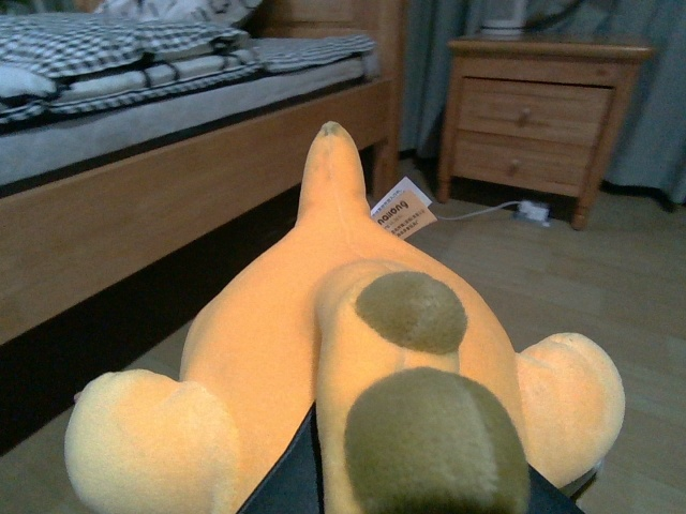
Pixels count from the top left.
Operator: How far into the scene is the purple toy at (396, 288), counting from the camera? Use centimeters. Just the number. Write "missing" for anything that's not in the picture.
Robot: missing
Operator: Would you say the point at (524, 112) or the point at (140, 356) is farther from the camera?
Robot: point at (524, 112)
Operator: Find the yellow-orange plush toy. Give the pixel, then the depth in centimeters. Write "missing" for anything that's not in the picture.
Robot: (267, 332), 12.5 cm
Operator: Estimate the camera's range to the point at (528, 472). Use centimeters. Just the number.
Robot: 6.2
